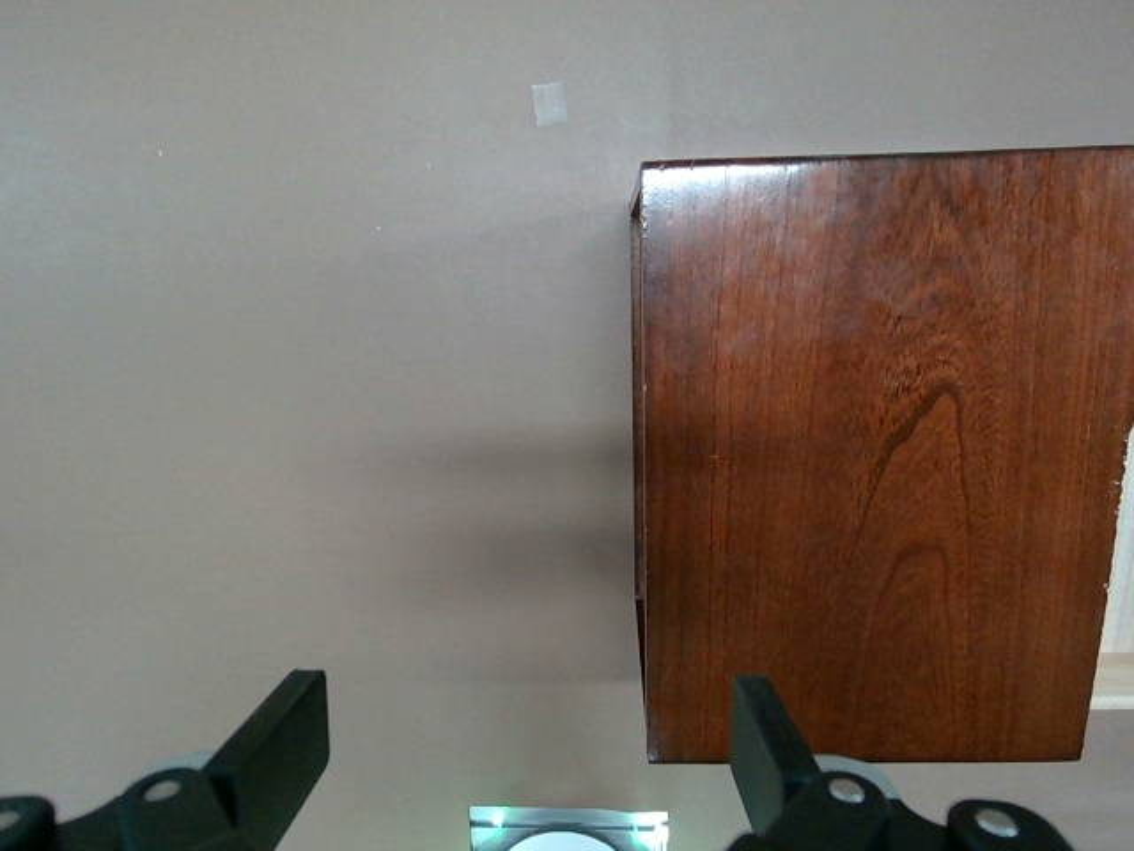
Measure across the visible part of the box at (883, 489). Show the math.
Physical span ≈ 33.9 cm
Endpoints: (881, 156), (885, 760)
Span in the image = √((885 - 881)² + (760 - 156)²) = 604 px
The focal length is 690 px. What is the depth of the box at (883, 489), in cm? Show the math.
Distance = focal length × physical span / span in the image = 690 × 33.9 / 604 = 38.7 cm
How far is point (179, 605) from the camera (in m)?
0.635
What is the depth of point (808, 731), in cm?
40.3
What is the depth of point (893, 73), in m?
0.513
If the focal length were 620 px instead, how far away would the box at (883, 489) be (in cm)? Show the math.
Distance = focal length × physical span / span in the image = 620 × 33.9 / 604 = 34.8 cm
